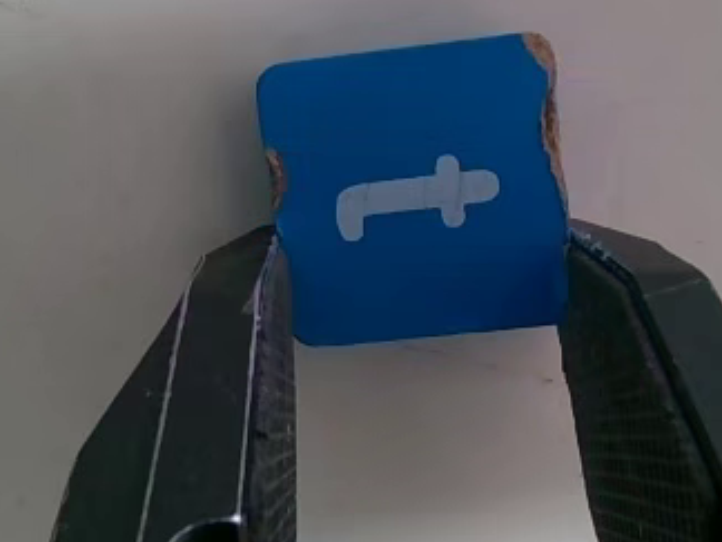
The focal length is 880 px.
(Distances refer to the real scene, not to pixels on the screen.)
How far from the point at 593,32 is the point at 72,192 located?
0.067m

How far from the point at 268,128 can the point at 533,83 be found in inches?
1.13

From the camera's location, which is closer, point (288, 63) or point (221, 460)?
point (221, 460)

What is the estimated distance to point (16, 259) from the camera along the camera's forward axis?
10.6cm

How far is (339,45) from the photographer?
0.105m

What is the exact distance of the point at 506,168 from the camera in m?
0.092

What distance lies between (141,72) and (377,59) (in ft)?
0.100

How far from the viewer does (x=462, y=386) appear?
0.099 meters

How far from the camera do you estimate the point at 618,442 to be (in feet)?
0.258

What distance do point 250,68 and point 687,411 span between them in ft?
0.210

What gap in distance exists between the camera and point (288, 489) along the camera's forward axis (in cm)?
7.8

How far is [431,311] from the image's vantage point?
9.3 centimetres

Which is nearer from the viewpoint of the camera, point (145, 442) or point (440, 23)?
point (145, 442)

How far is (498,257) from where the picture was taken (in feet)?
0.304

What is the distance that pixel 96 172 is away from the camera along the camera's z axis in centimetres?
10.5

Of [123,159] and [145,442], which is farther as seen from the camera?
[123,159]

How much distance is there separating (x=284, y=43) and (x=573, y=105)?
3.6 centimetres

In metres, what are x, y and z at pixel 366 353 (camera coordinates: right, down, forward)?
(0.001, 0.009, 0.102)

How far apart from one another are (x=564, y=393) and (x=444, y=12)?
0.047 m

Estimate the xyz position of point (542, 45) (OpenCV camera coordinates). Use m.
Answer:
(0.020, -0.025, 0.094)

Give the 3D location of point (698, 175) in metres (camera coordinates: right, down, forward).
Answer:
(0.042, -0.012, 0.109)
